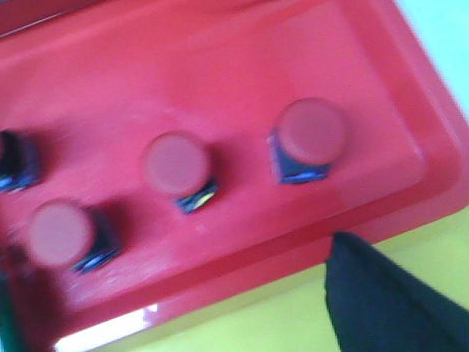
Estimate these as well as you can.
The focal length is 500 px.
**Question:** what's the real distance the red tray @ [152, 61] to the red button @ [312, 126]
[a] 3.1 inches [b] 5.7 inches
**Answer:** b

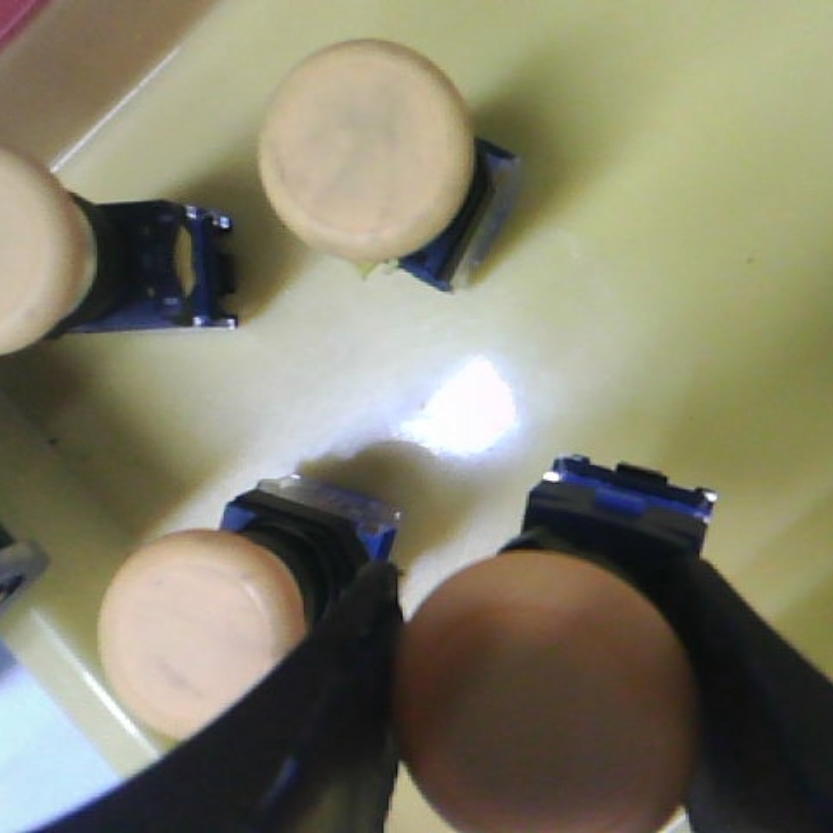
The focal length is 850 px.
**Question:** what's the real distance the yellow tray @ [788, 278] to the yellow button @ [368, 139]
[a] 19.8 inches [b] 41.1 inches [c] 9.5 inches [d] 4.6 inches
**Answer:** d

